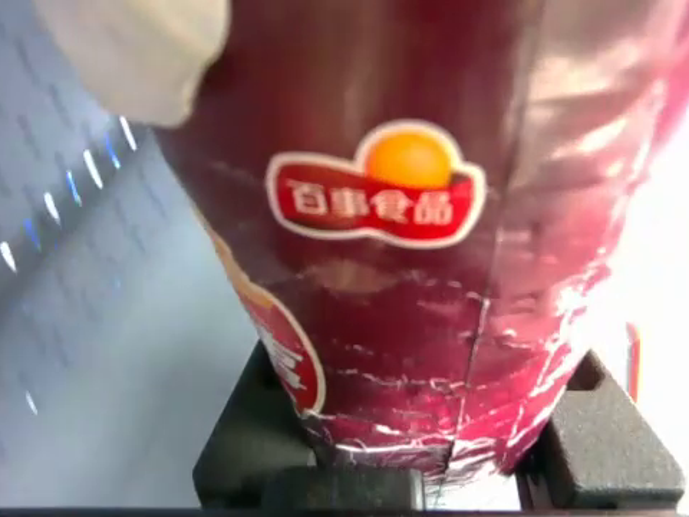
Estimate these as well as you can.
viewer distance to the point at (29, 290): 0.255m.
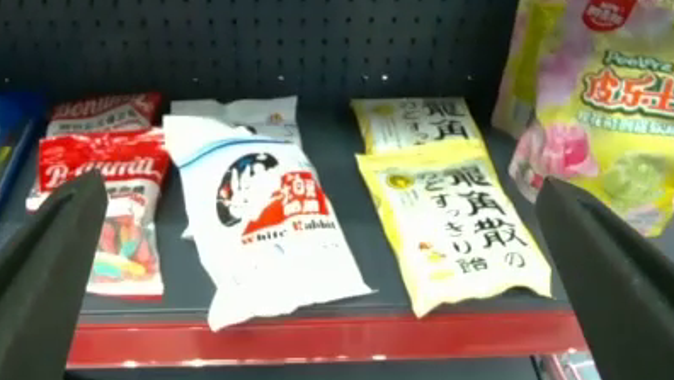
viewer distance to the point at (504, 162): 0.589m.
